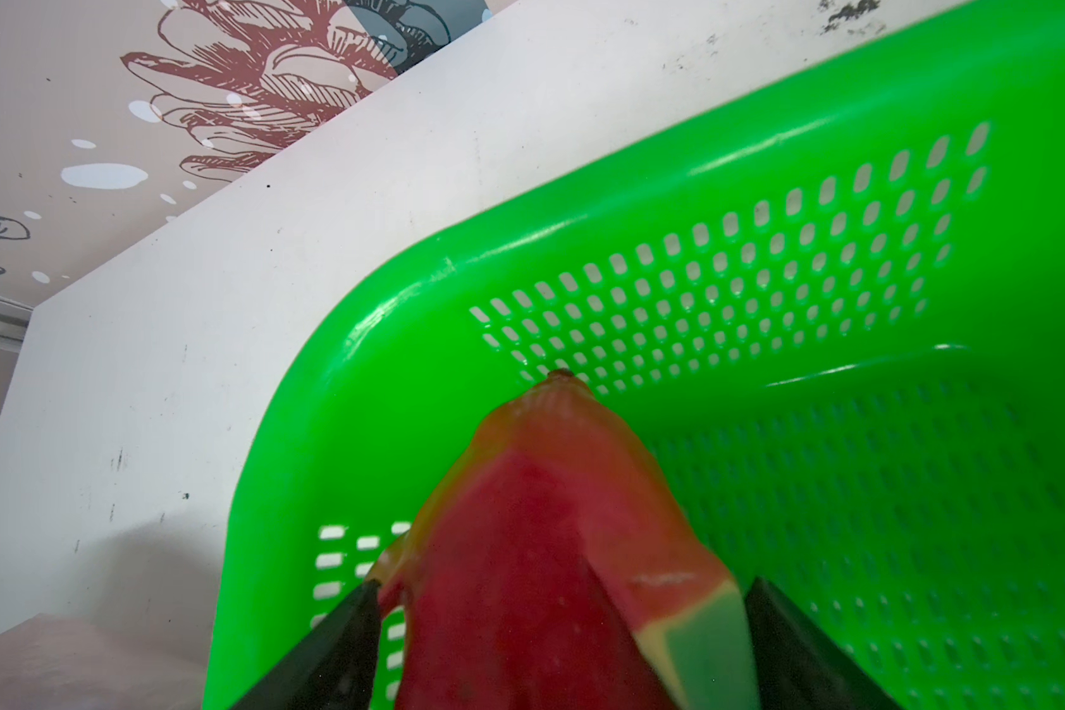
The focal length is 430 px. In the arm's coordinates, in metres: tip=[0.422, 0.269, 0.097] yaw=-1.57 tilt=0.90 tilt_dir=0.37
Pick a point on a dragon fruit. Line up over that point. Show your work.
Dragon fruit: at (538, 580)
Spot straight below the gripper: (560, 603)
Offset right in the image ≈ 0.006 m, ignoring height (the point only appears left of the landing spot because of the viewpoint)
Offset up in the image ≈ 0.006 m
Image right, in the arm's axes = (cos(yaw), sin(yaw)) = (cos(-1.57), sin(-1.57)) = (0.001, -1.000)
Image up, in the arm's axes = (-sin(yaw), cos(yaw)) = (1.000, 0.001)
Move = offset right × image right + offset up × image up = 0.006 × (0.001, -1.000) + 0.006 × (1.000, 0.001) = (0.006, -0.006) m
Target = tip + move = (0.422, 0.269) + (0.006, -0.006) = (0.428, 0.263) m
Distance to move = √(0.006² + (-0.006)²) = 0.008 m
Lined up before the move (within 0.02 m)? 0.008 < 0.02, so yes
